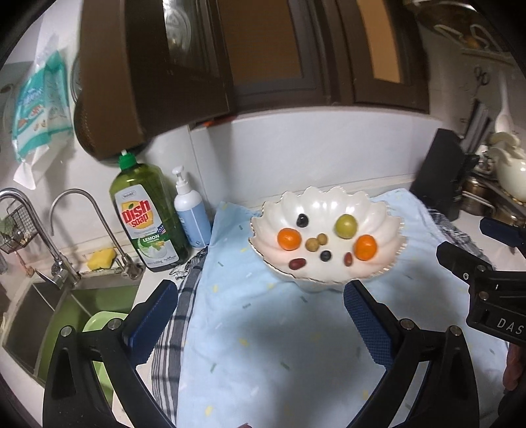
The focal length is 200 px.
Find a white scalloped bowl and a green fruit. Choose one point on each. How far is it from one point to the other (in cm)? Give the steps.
White scalloped bowl: at (322, 207), depth ≈ 44.5 cm
Green fruit: at (346, 227), depth ≈ 36.1 cm
Offset in the image plane ≈ 5.1 cm
Depth offset = 44.5 - 36.1 = 8.4 cm
Straight-line distance = √(offset in the image plane² + depth offset²) = √(5.1² + 8.4²) = 9.8 cm
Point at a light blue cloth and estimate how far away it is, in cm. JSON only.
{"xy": [273, 354], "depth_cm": 22.3}
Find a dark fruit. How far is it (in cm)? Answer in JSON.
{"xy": [325, 256], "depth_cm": 33.8}
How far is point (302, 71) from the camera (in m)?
0.439
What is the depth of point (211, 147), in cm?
38.8
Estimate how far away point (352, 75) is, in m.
0.383
